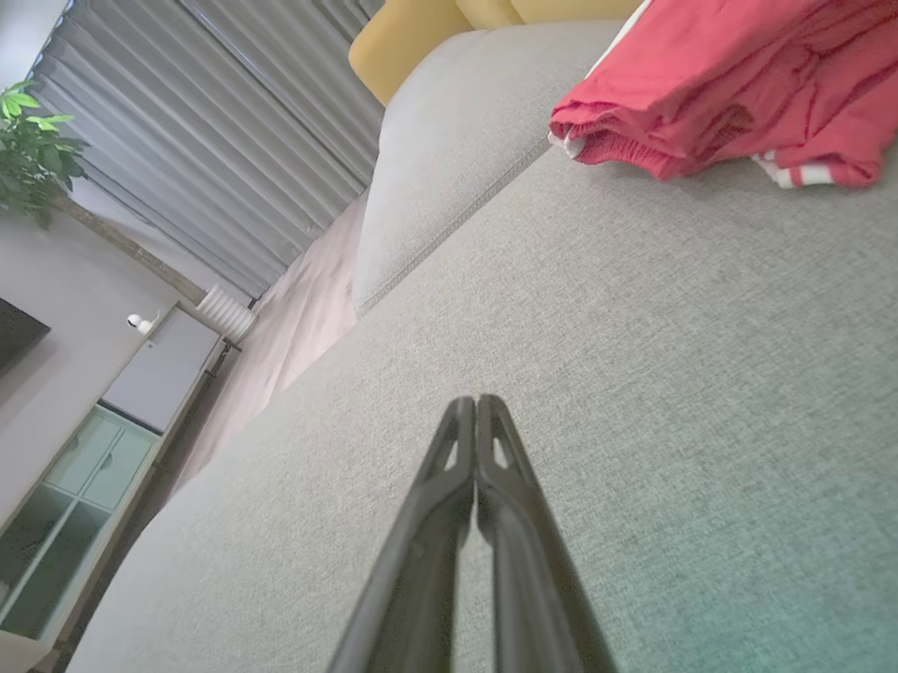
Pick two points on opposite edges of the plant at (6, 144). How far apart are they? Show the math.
Physical size ≈ 71.4 cm
Opposite edges: (0, 212), (12, 85)
Apparent size = √((12 − 0)² + (212 − 85)²) = 128 px
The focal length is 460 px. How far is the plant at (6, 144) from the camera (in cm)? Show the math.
Depth = focal length × physical size / apparent size = 460 × 71.4 / 128 = 256.6 cm
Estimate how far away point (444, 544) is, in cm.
6.9
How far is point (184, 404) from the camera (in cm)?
247.8
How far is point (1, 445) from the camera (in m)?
1.991
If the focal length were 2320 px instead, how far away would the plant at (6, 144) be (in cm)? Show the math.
Depth = focal length × physical size / apparent size = 2320 × 71.4 / 128 = 1294.1 cm
